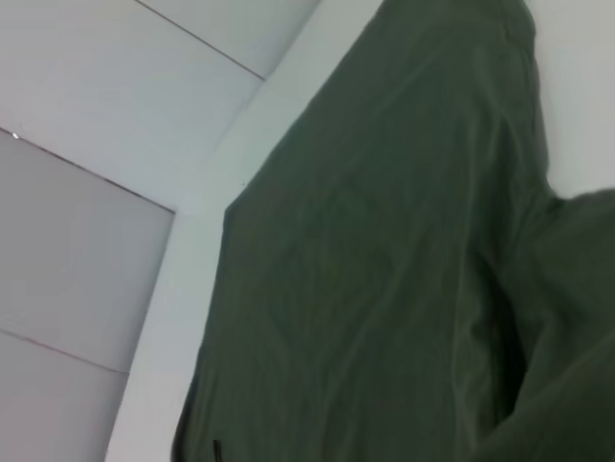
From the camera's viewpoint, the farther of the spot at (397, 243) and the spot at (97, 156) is the spot at (97, 156).
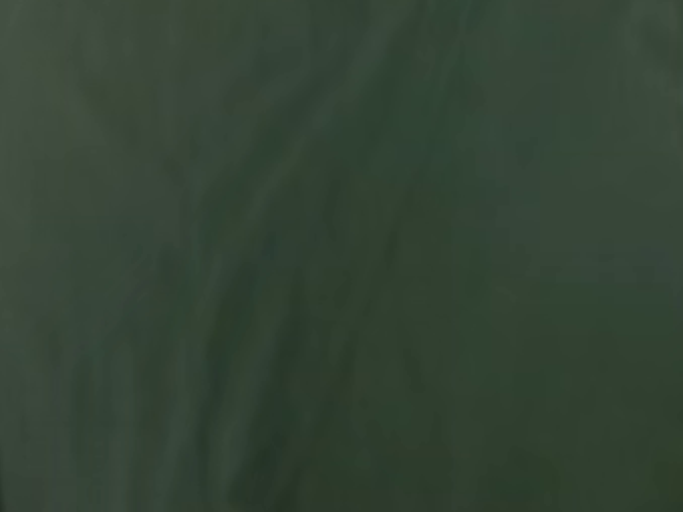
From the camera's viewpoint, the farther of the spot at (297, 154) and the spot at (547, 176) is the spot at (297, 154).
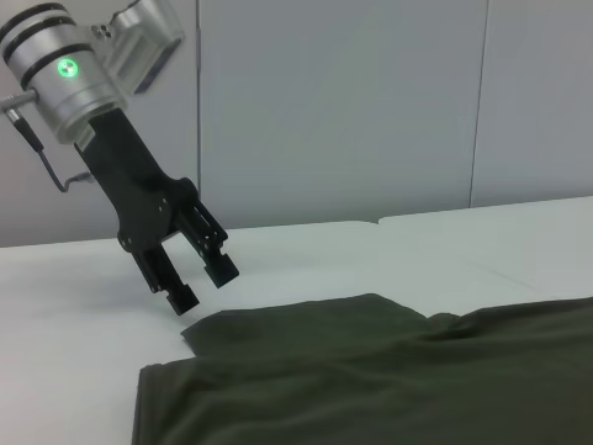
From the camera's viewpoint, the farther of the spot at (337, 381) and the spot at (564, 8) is the spot at (564, 8).
